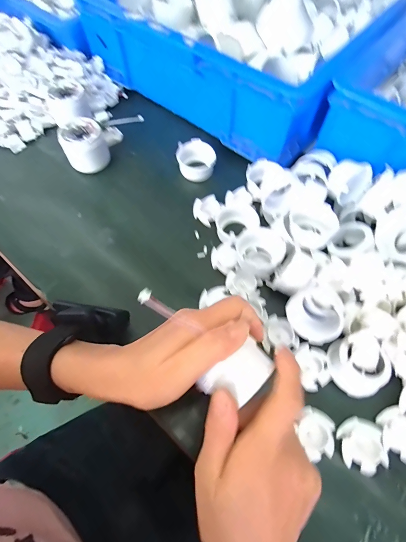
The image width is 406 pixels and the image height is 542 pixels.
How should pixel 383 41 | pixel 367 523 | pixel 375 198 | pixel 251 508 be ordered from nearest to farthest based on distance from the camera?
pixel 251 508 → pixel 367 523 → pixel 375 198 → pixel 383 41

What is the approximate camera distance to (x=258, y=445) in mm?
175

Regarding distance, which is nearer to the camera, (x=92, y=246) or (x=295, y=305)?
(x=295, y=305)

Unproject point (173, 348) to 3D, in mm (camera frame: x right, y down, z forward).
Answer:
(-21, 53, 196)

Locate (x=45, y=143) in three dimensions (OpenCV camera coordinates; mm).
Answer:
(-248, -200, 446)

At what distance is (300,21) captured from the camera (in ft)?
1.185

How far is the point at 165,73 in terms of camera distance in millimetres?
422

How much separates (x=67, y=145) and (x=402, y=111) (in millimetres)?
409

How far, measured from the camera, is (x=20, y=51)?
47.7 cm

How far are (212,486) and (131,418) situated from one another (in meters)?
0.270

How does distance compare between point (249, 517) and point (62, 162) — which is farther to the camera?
point (62, 162)

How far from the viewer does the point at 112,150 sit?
42.4 centimetres

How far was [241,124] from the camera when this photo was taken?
1.305 feet

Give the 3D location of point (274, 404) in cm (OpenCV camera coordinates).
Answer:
(4.6, 8.6, 18.2)

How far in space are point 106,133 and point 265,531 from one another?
473mm

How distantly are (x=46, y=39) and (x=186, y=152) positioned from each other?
13.29 inches

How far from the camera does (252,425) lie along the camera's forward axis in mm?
182

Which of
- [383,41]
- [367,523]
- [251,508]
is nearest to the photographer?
[251,508]

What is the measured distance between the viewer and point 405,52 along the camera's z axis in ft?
1.426

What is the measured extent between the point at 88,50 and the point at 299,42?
0.361 m

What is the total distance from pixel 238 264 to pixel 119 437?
0.971ft

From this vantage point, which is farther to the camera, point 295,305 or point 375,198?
point 375,198

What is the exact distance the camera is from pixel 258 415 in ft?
0.602
